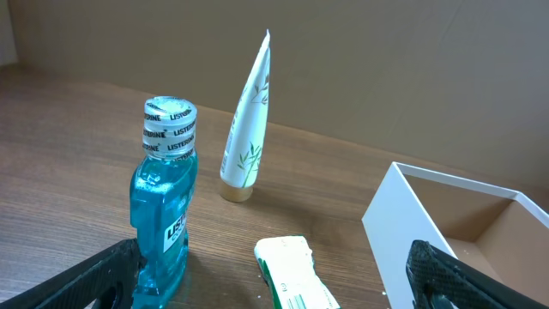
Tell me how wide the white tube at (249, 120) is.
3.9 cm
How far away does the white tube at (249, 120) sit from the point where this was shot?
31.4 cm
